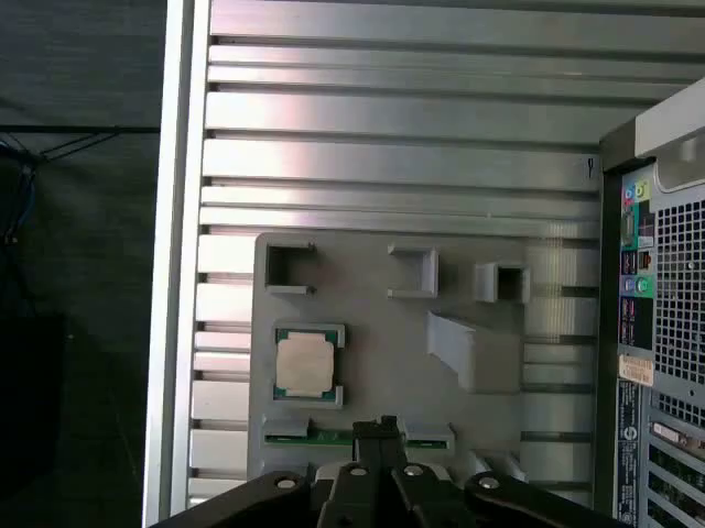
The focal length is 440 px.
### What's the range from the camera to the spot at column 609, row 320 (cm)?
Around 34.0 cm.

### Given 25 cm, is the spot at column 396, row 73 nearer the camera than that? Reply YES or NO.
NO

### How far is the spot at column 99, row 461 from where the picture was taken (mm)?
About 1183 mm.

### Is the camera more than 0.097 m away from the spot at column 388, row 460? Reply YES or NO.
YES

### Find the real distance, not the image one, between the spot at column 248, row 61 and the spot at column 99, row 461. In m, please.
About 1.235 m, straight-line.

